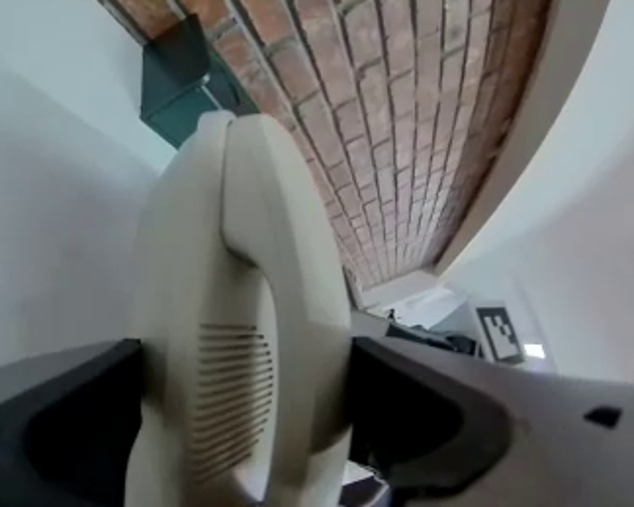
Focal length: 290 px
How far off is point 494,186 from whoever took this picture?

Roughly 1.07 meters from the viewpoint.

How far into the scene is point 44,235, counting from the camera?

0.11 meters.

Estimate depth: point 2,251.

Around 0.09 meters.

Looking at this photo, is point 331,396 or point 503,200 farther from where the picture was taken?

Point 503,200, I'd say.

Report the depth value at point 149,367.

It's about 0.08 meters away.

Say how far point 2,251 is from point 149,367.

roughly 0.10 meters

